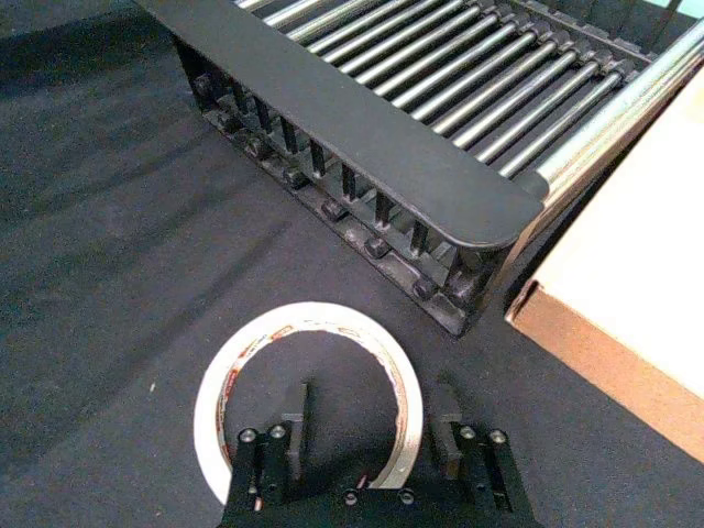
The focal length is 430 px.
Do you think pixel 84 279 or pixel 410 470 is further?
pixel 84 279

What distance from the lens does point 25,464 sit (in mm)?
176

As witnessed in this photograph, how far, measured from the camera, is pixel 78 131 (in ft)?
0.926

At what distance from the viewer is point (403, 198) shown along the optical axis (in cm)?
13.1

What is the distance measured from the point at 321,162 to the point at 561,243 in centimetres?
12.0

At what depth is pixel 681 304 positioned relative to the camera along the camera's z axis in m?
0.205

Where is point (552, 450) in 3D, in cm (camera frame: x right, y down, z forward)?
(8.0, 7.3, 17.4)

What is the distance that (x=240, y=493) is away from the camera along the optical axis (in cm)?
14.0

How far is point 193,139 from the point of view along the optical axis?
0.906 feet

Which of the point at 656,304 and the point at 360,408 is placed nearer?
the point at 360,408

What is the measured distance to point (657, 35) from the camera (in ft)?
0.867

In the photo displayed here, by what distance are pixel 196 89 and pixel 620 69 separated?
0.270m

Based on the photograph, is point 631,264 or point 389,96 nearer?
point 631,264

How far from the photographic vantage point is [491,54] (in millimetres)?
305

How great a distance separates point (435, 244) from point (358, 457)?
102 millimetres

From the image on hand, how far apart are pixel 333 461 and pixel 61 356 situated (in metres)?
0.136

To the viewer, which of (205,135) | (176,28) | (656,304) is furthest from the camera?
(205,135)

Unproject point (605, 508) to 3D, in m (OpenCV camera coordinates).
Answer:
(0.095, 0.091, 0.163)

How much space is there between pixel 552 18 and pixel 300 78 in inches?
9.15

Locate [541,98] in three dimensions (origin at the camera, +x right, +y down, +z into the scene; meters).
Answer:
(0.122, -0.113, 0.282)

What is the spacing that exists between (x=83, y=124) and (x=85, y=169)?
44 millimetres

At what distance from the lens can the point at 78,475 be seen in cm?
17.3

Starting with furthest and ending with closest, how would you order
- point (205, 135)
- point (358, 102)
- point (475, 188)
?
point (205, 135) → point (358, 102) → point (475, 188)
